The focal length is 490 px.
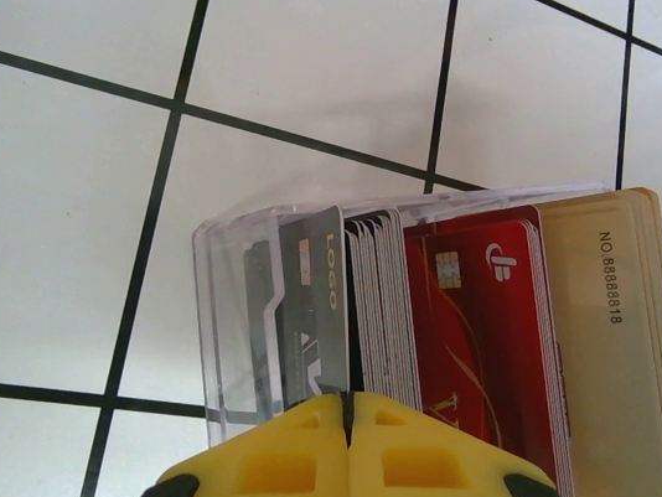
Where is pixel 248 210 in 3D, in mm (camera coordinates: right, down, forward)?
(-29, -14, 174)

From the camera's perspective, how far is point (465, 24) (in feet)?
0.691

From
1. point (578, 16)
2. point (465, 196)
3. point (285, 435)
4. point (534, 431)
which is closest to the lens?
point (285, 435)

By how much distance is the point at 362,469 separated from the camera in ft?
0.212

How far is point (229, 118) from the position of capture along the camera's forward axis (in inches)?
6.88

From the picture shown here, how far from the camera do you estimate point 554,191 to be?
0.214 meters

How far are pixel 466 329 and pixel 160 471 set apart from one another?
10.7 centimetres

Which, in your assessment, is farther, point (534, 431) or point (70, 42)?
point (70, 42)

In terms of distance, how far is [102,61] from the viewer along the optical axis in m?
0.163

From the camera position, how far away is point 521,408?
13.1 cm

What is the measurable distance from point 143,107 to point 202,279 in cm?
6.2

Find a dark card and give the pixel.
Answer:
(311, 314)

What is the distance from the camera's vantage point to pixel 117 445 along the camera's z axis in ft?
0.506

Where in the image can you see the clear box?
(221,314)

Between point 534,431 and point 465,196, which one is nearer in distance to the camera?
point 534,431

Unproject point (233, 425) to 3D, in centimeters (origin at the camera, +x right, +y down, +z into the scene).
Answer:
(-3.3, 6.0, 16.5)

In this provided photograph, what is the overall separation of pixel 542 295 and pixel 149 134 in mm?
134

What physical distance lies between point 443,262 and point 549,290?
31mm

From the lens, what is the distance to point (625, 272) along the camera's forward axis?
132 millimetres
